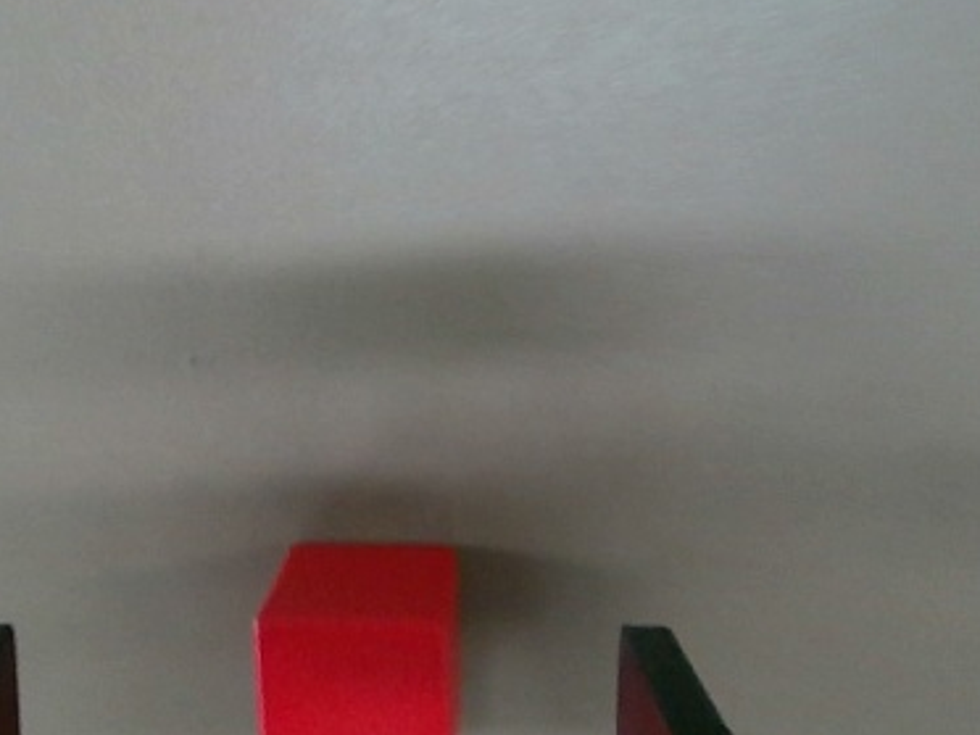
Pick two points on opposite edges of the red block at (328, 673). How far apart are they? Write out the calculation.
Physical size: about 5.0 cm
Opposite edges: (254, 673), (459, 673)
Apparent size = 459 - 254 = 205 px
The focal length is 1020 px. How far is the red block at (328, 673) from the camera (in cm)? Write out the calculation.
Distance from the camera = focal length * physical size / apparent size = 1020 * 5.0 / 205 = 24.9 cm
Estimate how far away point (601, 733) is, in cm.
29.1
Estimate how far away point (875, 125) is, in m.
0.265
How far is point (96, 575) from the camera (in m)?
0.301
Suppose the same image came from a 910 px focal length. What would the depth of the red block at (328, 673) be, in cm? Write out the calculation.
Distance from the camera = focal length * physical size / apparent size = 910 * 5.0 / 205 = 22.2 cm
